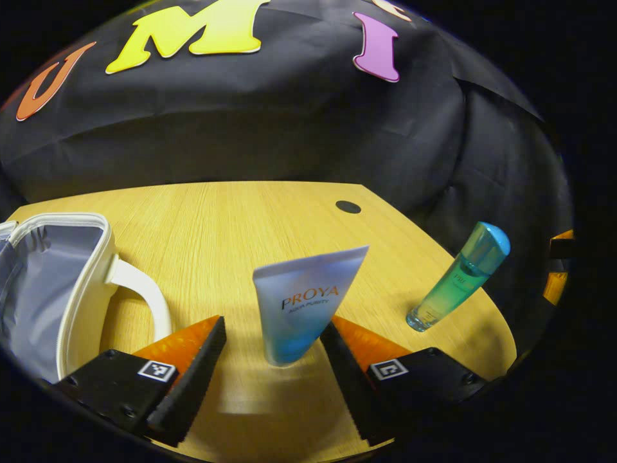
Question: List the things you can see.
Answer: Squeeze tube, green bottle, bag, table, gripper fingers, colorful letters, black backdrop

Question: Which one is more distant from the lens: the desk near <227, 218> or the tube near <304, 302>? Reply in plain English.
Answer: For the desk near <227, 218> versus the tube near <304, 302>, the deeper object is the desk.

Question: Say whether the point at <445, 191> sits closer to the lens than the point at <253, 262> does. Yes or no?
Answer: no

Question: what is distance between the desk near <227, 218> and the point at <445, 191>
Answer in centimeters. Roughly is fine. Reply in plain English.
Answer: The distance from the desk near <227, 218> to the point at <445, 191> is 65cm.

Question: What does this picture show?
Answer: A gripper with orange and black fingers is over a light wooden table holding cosmetic containers and a bag, with a black backdrop behind.

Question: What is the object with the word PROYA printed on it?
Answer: It is a squeeze tube of a cosmetic product.

